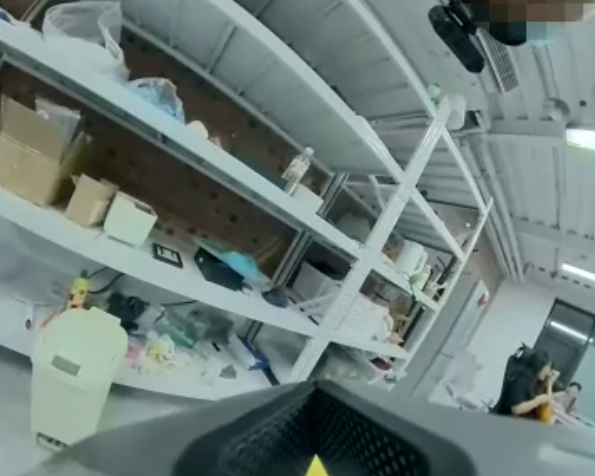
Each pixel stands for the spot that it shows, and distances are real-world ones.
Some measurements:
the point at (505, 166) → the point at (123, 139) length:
3406mm.
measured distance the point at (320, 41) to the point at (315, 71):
251mm.
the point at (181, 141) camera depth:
670mm.
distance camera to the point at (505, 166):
2304mm.
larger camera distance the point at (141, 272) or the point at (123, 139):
The point at (123, 139).
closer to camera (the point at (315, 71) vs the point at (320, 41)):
The point at (320, 41).
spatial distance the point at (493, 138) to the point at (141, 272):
2635mm.
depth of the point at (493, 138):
1806mm.
